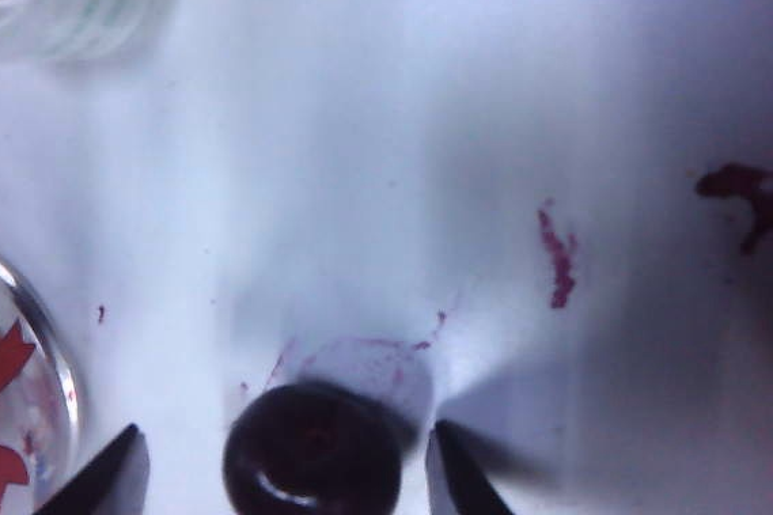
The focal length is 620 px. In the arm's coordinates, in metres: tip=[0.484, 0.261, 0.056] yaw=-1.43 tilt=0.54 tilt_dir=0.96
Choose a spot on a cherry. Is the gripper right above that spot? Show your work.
Cherry: pixel (310, 455)
Where the gripper would land: (288, 427)
Error right in the picture ≈ 0.005 m
Error up in the picture ≈ -0.003 m
Picture right, in the arm's axes = (cos(yaw), sin(yaw)) = (cos(-1.43), sin(-1.43)) = (0.140, -0.990)
Picture up, in the arm's axes = (-sin(yaw), cos(yaw)) = (0.990, 0.140)
Move = error right × picture right + error up × picture up = 0.005 × (0.140, -0.990) + (-0.003) × (0.990, 0.140) = (-0.002, -0.005) m
Goal = tip + move = (0.484, 0.261) + (-0.002, -0.005) = (0.482, 0.256) m
Length of the move = √((-0.002)² + (-0.005)²) = 0.005 m
Lined up (within 0.02 m)? 0.005 < 0.02, so yes
